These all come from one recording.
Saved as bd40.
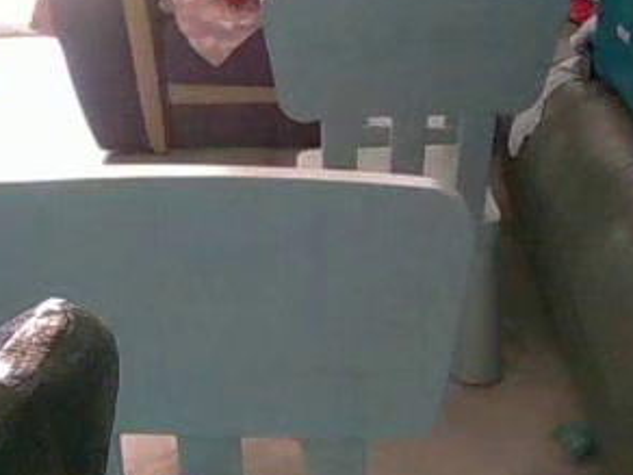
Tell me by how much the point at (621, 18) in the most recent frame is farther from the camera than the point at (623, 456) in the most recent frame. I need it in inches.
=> 7.6 inches
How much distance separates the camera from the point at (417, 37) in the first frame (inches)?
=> 43.0 inches
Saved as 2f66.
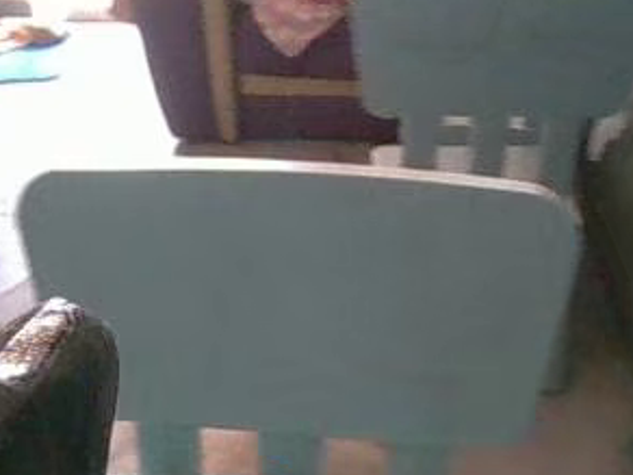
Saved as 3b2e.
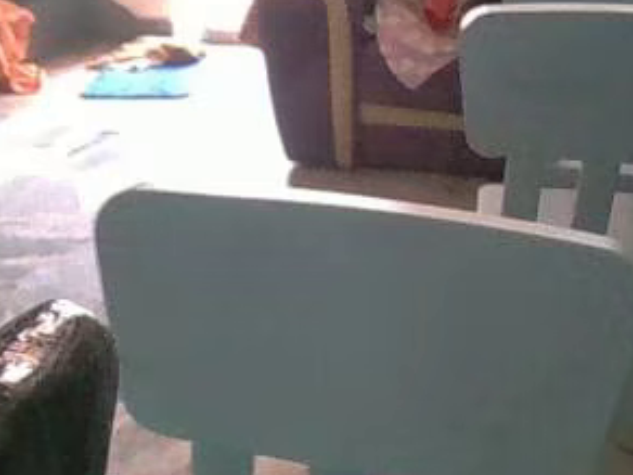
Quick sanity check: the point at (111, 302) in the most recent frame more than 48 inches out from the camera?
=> No
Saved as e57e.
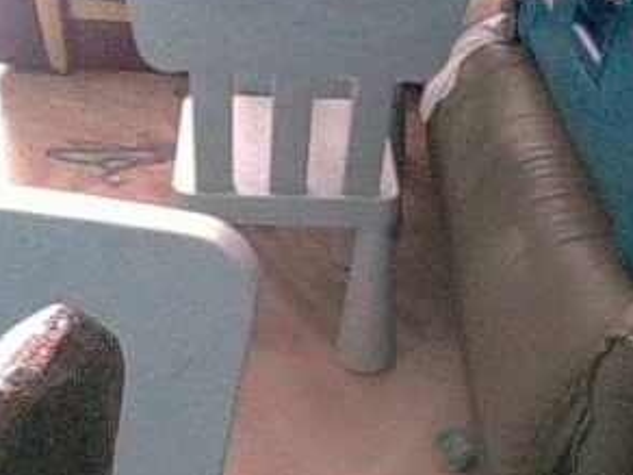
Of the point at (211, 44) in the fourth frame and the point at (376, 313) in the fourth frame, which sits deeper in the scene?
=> The point at (376, 313) in the fourth frame
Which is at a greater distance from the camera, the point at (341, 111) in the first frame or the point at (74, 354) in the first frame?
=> The point at (341, 111) in the first frame
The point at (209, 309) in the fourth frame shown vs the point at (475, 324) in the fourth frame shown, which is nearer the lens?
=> The point at (209, 309) in the fourth frame shown
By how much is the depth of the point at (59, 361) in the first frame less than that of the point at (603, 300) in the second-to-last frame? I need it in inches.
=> 17.7 inches
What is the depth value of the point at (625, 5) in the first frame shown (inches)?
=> 45.8 inches
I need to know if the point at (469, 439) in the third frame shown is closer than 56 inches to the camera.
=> Yes
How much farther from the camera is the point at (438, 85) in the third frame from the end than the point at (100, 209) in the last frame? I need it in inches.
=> 26.7 inches
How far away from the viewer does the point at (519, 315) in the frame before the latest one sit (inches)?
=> 21.7 inches
